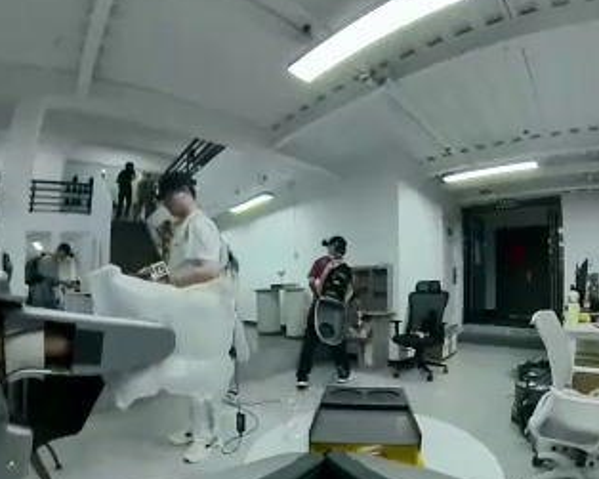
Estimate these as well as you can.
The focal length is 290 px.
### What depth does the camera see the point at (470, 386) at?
7.3 ft.

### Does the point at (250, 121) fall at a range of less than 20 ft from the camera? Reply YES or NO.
YES.

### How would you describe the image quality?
Slightly blurry, with wide-angle distortion and muted colours

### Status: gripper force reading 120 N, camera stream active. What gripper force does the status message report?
The status message reports a gripper force of 120 N.

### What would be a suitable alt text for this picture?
Several people stand around a bright white workspace, seen through a wide-angle camera.

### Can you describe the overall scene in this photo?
This is a wide-angle view of a white-walled indoor workspace with a staircase, desks and chairs. A person in a white top stands on the left near some translucent white sheeting, and another in dark trousers stands further back holding a rounded object. More people can be seen in the background on the left.

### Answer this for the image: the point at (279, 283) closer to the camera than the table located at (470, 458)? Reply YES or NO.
NO.

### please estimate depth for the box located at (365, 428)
1.5 ft.

